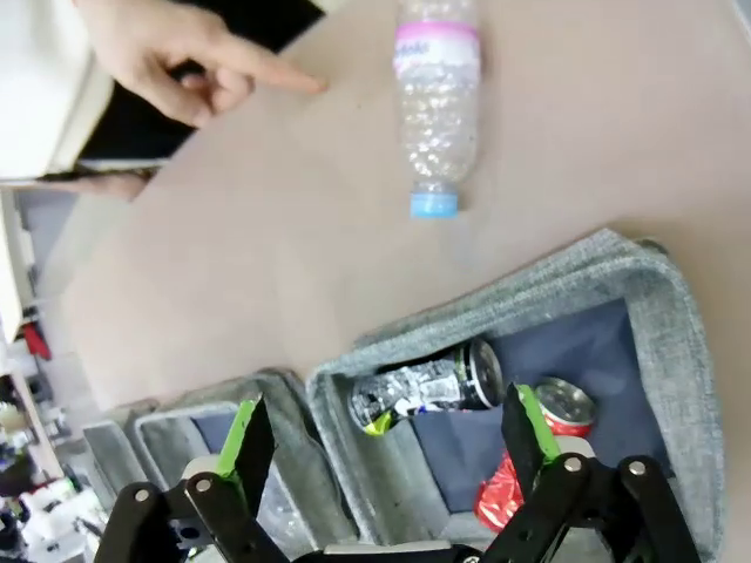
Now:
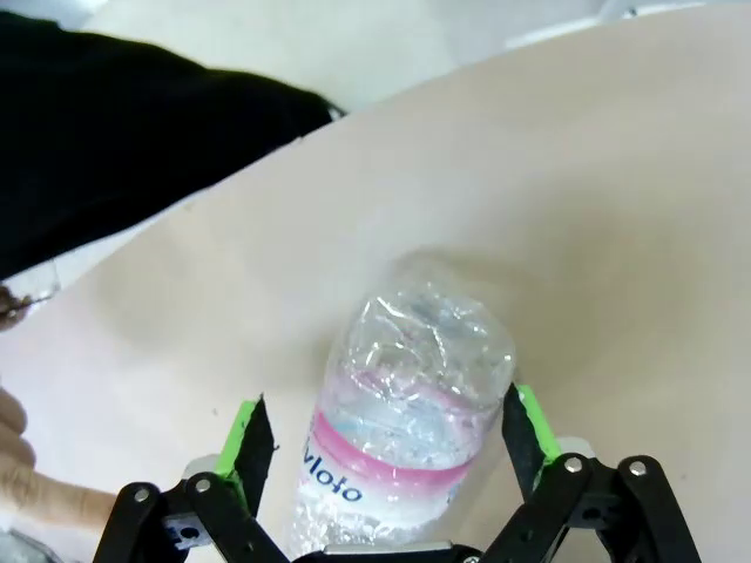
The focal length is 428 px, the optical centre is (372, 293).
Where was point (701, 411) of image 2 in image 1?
[632, 47]
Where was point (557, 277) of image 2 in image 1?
out of view
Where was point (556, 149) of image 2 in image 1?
out of view
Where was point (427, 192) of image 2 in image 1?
out of view
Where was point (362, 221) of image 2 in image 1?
out of view
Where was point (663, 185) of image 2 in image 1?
out of view
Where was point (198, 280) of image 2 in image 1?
[357, 35]
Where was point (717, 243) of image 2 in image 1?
out of view
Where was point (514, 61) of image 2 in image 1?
out of view
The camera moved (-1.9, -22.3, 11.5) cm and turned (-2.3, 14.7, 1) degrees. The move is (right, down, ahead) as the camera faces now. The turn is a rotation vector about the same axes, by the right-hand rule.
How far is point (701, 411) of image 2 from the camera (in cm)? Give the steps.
Same point in image 1: (632, 47)
Lens distortion: too large to triangulate
Depth by eye ≈ 13.0 cm
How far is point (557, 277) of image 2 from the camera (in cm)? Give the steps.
Same point in image 1: out of view, so can't triangulate
Depth by eye ≈ 13.6 cm
